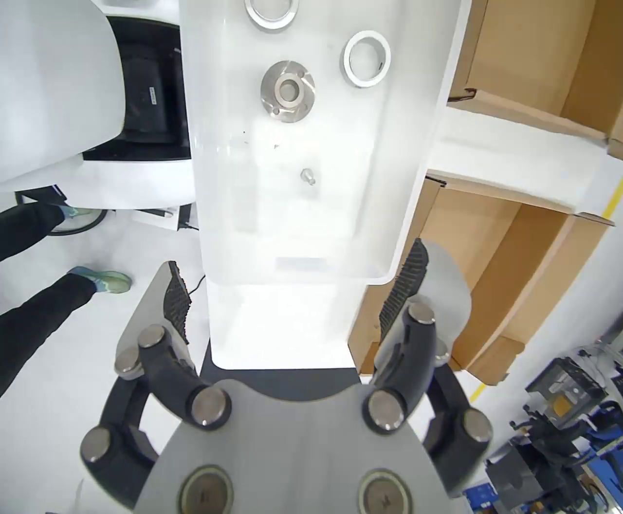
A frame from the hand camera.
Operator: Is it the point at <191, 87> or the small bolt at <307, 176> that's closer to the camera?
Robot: the point at <191, 87>
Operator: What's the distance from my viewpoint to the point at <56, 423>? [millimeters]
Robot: about 1743 millimeters
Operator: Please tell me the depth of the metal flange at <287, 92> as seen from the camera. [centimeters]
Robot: about 22.7 centimeters
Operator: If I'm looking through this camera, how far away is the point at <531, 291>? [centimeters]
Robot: about 46.4 centimeters
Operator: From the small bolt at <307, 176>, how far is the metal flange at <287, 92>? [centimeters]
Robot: about 9.2 centimeters
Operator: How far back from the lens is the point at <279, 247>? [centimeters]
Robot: about 33.8 centimeters
